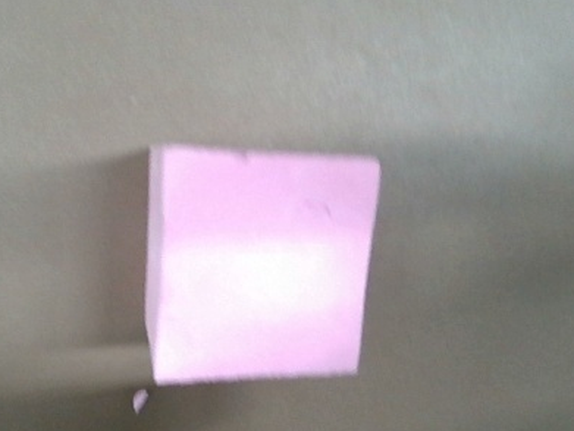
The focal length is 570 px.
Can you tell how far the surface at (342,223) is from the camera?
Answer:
Approx. 15 cm.
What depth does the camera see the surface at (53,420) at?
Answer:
Approx. 20 cm.
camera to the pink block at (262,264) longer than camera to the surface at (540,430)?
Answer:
No.
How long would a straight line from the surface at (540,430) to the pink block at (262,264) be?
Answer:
Approx. 19 cm.
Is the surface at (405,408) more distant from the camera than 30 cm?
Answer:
No.
